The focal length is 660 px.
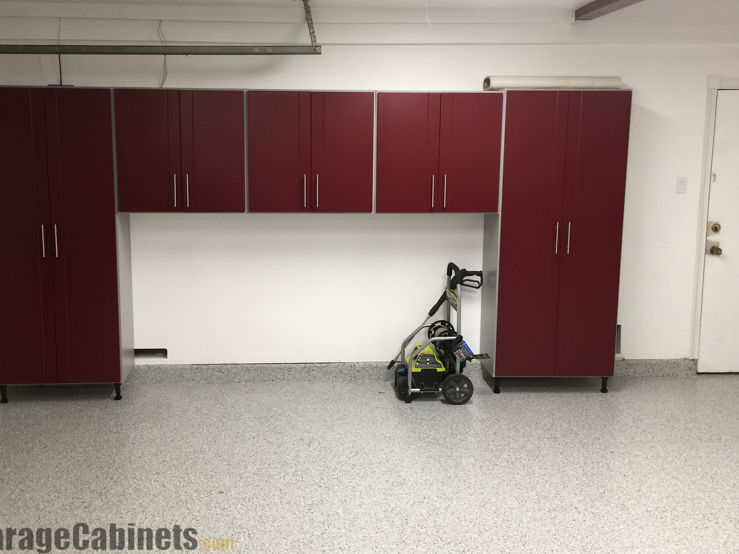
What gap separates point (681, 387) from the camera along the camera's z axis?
5.07m

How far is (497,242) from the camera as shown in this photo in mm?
4632

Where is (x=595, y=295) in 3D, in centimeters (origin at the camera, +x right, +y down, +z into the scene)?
(158, 13, 473)

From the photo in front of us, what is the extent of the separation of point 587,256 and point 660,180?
0.93 metres

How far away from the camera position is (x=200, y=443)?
3943 millimetres

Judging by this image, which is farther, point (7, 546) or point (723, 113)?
point (723, 113)

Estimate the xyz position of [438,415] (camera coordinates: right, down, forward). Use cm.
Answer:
(45, 92, 444)

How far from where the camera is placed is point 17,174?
418 cm

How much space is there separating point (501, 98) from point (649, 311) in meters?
2.06

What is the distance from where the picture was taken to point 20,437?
3.94 meters

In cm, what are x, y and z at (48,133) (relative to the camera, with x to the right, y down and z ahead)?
(-210, -94, 416)

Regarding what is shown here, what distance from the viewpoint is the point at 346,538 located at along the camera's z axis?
3.04 metres

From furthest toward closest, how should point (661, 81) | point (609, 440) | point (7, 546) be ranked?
point (661, 81) > point (609, 440) > point (7, 546)

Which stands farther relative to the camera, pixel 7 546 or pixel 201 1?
pixel 201 1

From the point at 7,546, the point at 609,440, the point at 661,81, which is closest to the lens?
the point at 7,546

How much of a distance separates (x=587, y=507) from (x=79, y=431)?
9.78 feet

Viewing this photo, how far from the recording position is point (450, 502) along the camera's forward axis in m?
3.38

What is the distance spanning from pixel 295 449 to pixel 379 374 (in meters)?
1.32

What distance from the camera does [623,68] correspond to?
4.85 meters

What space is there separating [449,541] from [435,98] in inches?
110

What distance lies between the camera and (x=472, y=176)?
4.56m

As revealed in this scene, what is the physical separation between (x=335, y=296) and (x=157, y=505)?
7.07 feet

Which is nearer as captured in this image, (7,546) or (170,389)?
(7,546)
